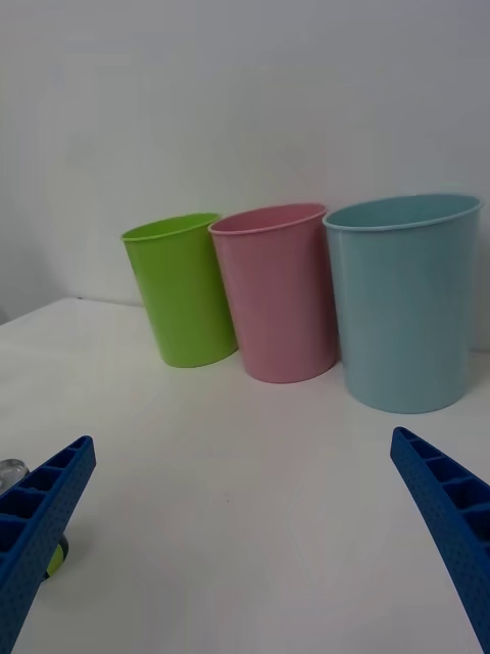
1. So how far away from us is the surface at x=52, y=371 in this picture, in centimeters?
approximately 74.6 centimeters
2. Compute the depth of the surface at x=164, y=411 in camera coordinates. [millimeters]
approximately 563 millimeters
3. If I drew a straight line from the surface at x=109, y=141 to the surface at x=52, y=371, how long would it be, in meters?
approximately 0.468 meters
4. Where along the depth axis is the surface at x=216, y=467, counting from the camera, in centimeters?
approximately 44.4 centimeters
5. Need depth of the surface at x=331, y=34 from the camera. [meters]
approximately 0.507 meters
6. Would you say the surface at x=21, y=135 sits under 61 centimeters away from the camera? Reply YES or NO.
NO
